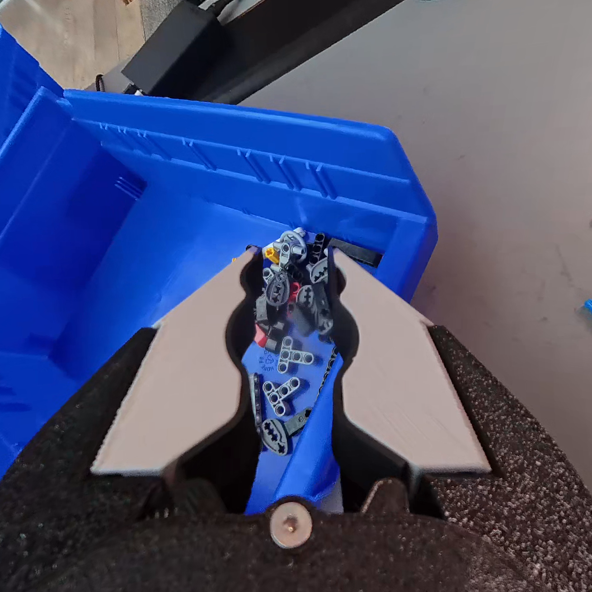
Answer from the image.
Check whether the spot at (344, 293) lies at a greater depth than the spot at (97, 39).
No

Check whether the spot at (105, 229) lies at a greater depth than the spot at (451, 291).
Yes

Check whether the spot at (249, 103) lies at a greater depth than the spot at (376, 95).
Yes

